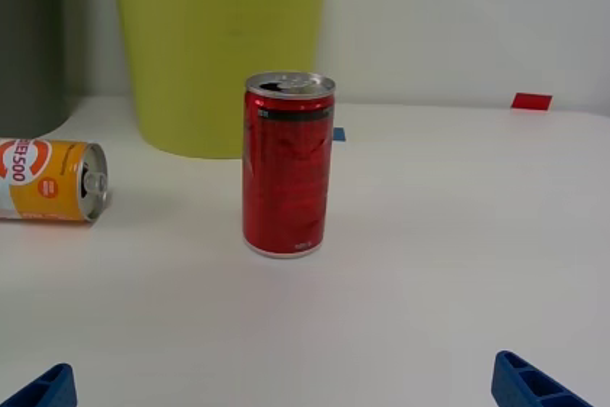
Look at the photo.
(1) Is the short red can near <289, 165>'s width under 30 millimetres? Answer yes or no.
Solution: No.
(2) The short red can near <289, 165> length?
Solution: It's 113 millimetres long.
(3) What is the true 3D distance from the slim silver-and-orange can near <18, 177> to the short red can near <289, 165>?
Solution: 172 millimetres
